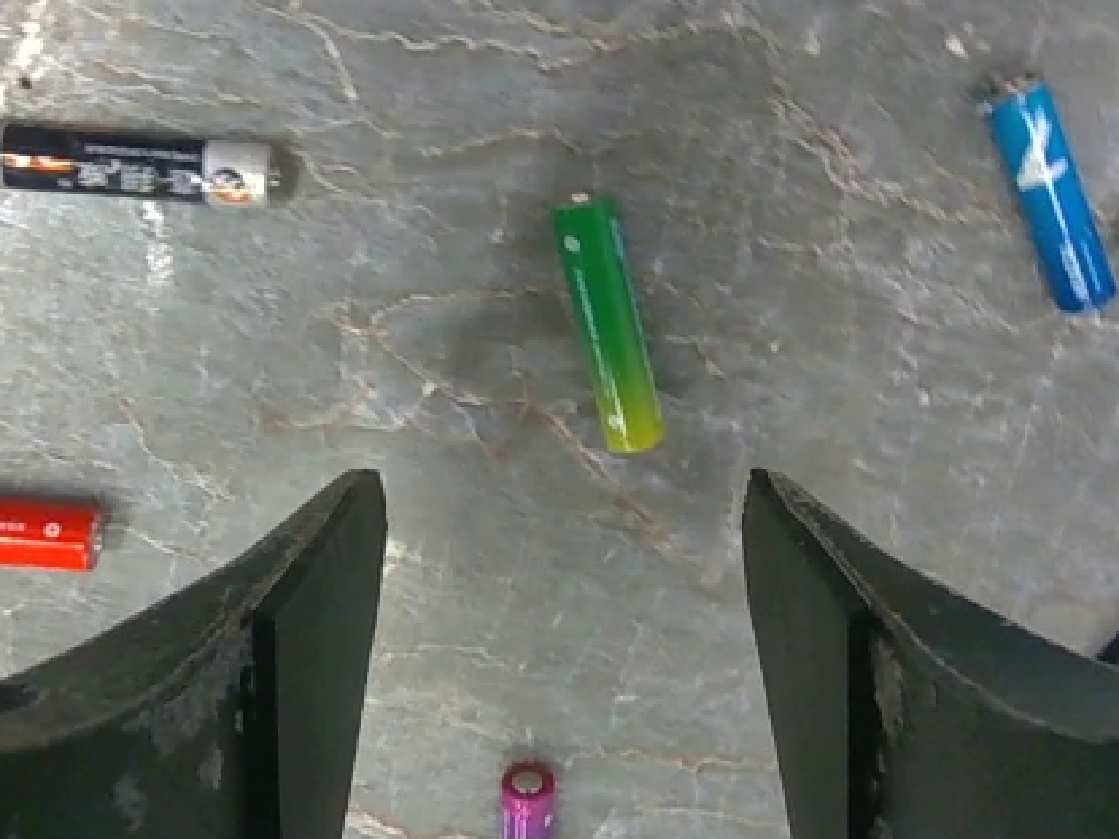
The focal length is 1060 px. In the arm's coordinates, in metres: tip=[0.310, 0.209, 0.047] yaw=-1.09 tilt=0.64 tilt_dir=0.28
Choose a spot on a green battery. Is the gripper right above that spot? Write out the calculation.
Green battery: pixel (589, 225)
Spot straight below the gripper: (530, 418)
Error right in the picture: about 0.009 m
Error up in the picture: about 0.034 m
Picture right, in the arm's axes = (cos(yaw), sin(yaw)) = (cos(-1.09), sin(-1.09)) = (0.462, -0.887)
Picture up, in the arm's axes = (-sin(yaw), cos(yaw)) = (0.887, 0.462)
Move = error right * picture right + error up * picture up = 0.009 * (0.462, -0.887) + 0.034 * (0.887, 0.462) = (0.034, 0.008) m
Goal = tip + move = (0.310, 0.209) + (0.034, 0.008) = (0.344, 0.217) m
Distance to move = sqrt(0.034^2 + 0.008^2) = 0.035 m
Lined up (within 0.02 m)? 0.035 >= 0.02, so no
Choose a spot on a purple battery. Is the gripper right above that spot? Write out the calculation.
Purple battery: pixel (529, 780)
Spot straight below the gripper: (530, 418)
Error right in the picture: about -0.001 m
Error up in the picture: about -0.072 m
Picture right, in the arm's axes = (cos(yaw), sin(yaw)) = (cos(-1.09), sin(-1.09)) = (0.462, -0.887)
Picture up, in the arm's axes = (-sin(yaw), cos(yaw)) = (0.887, 0.462)
Move = error right * picture right + error up * picture up = -0.001 * (0.462, -0.887) + (-0.072) * (0.887, 0.462) = (-0.064, -0.032) m
Goal = tip + move = (0.310, 0.209) + (-0.064, -0.032) = (0.246, 0.177) m
Distance to move = sqrt((-0.064)^2 + (-0.032)^2) = 0.072 m
Lined up (within 0.02 m)? 0.072 >= 0.02, so no
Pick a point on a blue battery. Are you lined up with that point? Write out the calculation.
Blue battery: pixel (1020, 106)
Spot straight below the gripper: (530, 418)
Error right in the picture: about 0.079 m
Error up in the picture: about 0.052 m
Picture right, in the arm's axes = (cos(yaw), sin(yaw)) = (cos(-1.09), sin(-1.09)) = (0.462, -0.887)
Picture up, in the arm's axes = (-sin(yaw), cos(yaw)) = (0.887, 0.462)
Move = error right * picture right + error up * picture up = 0.079 * (0.462, -0.887) + 0.052 * (0.887, 0.462) = (0.083, -0.046) m
Goal = tip + move = (0.310, 0.209) + (0.083, -0.046) = (0.393, 0.163) m
Distance to move = sqrt(0.083^2 + (-0.046)^2) = 0.095 m
Lined up (within 0.02 m)? 0.095 >= 0.02, so no
